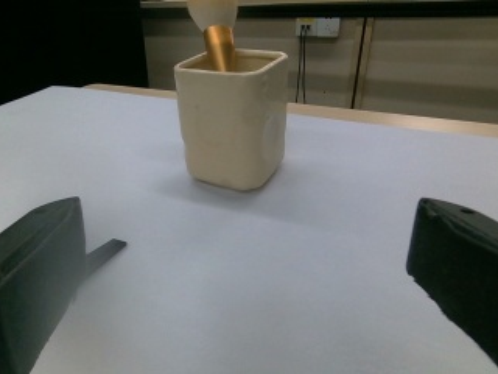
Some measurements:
Q1. is the cream square ceramic cup at <231, 103> too wide for a gripper opening of 0.07 m? Reply YES or NO.
A1. YES.

Q2. To head to the cream square ceramic cup at <231, 103>, should the gold ferrule at <217, 35> move down or up in the image?
A2. down

